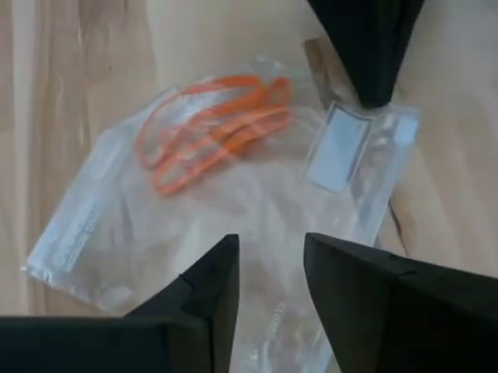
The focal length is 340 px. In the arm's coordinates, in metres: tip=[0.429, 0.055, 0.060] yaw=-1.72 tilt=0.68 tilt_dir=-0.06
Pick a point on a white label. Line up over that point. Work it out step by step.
White label: at (340, 145)
Going straight down, the gripper lands at: (271, 264)
Error right in the image: about 0.040 m
Error up in the image: about 0.065 m
Image right, in the arm's axes = (cos(yaw), sin(yaw)) = (cos(-1.72), sin(-1.72)) = (-0.149, -0.989)
Image up, in the arm's axes = (-sin(yaw), cos(yaw)) = (0.989, -0.149)
Move = error right * image right + error up * image up = 0.040 * (-0.149, -0.989) + 0.065 * (0.989, -0.149) = (0.058, -0.049) m
New position = tip + move = (0.429, 0.055) + (0.058, -0.049) = (0.487, 0.006) m
Length of the move = sqrt(0.058^2 + (-0.049)^2) = 0.076 m
Lined up to begin with (within 0.02 m)? 0.076 >= 0.02, so no
